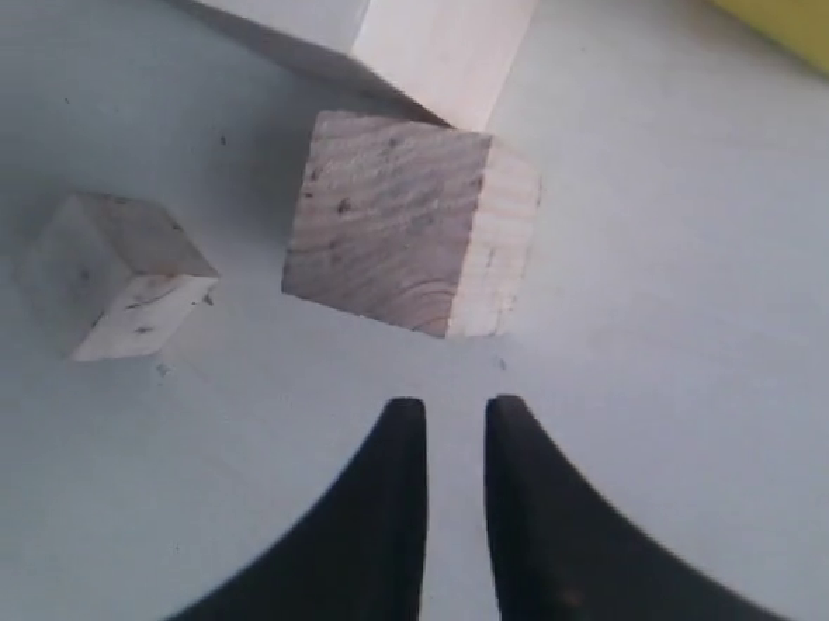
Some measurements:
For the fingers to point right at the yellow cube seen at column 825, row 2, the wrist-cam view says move up.
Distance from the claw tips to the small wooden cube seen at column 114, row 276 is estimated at fourteen centimetres.
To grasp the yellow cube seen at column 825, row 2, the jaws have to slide right.
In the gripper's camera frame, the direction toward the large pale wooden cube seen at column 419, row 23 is up.
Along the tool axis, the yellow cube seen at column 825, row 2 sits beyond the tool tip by five centimetres.
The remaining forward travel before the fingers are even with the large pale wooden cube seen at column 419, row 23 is six centimetres.
